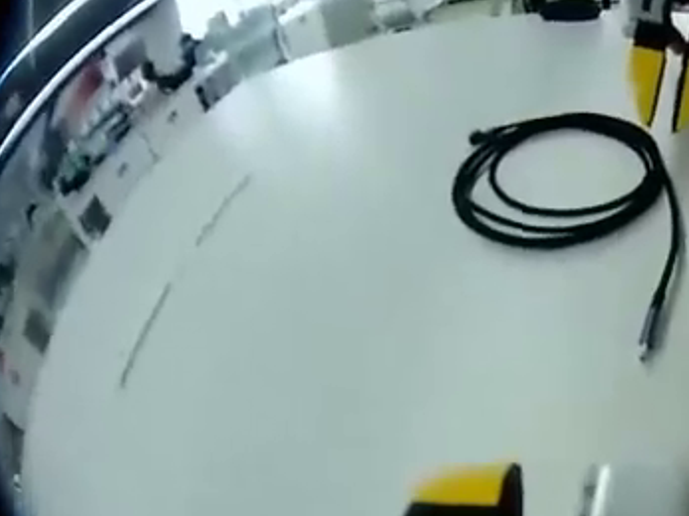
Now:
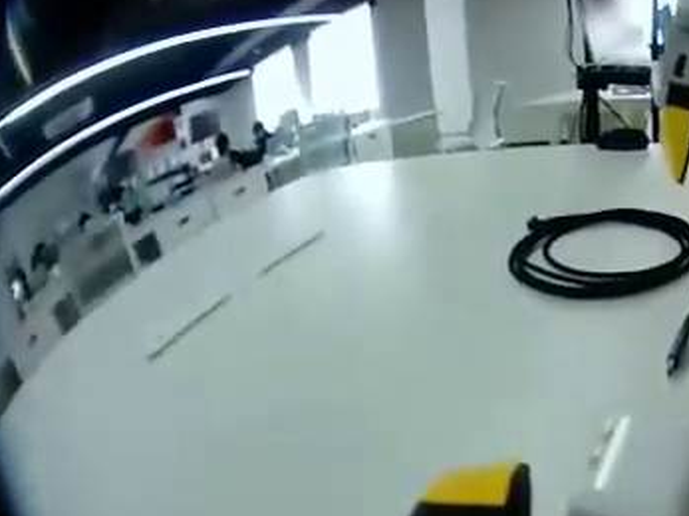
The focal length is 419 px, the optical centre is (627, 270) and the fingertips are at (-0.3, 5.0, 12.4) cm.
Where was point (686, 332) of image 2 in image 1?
[657, 306]
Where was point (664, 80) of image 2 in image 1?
[631, 15]
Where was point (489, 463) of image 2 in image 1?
[479, 463]
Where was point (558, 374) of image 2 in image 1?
[525, 353]
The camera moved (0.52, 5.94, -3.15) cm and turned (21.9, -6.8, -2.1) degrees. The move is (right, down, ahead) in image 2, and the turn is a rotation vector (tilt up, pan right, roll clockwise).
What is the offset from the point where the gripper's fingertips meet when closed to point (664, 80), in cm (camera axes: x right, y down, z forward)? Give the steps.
In image 1: (631, 15)
Lens distortion: too large to triangulate
Depth: about 25.7 cm
Right of the camera: about 2.5 cm
Down from the camera: about -12.6 cm
Offset = (right, down, depth) - fingertips = (2.5, -12.6, 25.7) - (-0.3, 5.0, 12.4) = (2.8, -17.6, 13.3) cm
Would closing now pinch that exact spot? no
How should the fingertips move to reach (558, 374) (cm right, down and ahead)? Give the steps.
In image 1: (525, 353)
Lens distortion: small
Without the rotation = (525, 353) rotated by (-21.9, 6.8, 2.1) degrees = (558, 535)
Parallax in y = 535 - 374 = 161 px
Pixels from centre = 535 - 270 = 265 px
Depth = (focal length * move down - pixels from centre * move ahead) / parallax = (419 * 5.94 - 265 * (-3.15)) / 161 = (2488.86 - (-834.75)) / 161 = 3323.61 / 161 = 20.6 cm
Right of the camera: about -3.5 cm
Down from the camera: about 5.3 cm
Offset = (right, down, depth) - fingertips = (-3.5, 5.3, 20.6) - (-0.3, 5.0, 12.4) = (-3.2, 0.3, 8.2) cm
Would closing now pinch that exact spot? no
